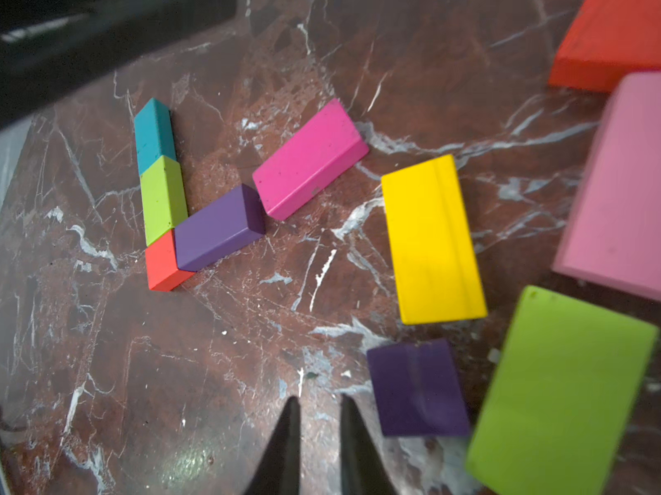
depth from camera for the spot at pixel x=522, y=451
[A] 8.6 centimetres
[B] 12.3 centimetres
A
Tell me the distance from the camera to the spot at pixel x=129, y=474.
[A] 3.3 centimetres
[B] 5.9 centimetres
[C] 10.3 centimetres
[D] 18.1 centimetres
D
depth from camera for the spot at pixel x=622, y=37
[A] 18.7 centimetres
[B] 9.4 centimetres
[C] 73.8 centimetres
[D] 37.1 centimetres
B
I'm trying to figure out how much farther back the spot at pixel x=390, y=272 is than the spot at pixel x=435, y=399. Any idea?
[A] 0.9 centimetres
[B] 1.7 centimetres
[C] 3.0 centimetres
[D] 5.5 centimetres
C
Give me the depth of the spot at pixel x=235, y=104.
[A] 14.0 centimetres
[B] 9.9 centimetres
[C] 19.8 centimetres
C
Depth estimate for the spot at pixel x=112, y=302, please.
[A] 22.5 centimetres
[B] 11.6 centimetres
A
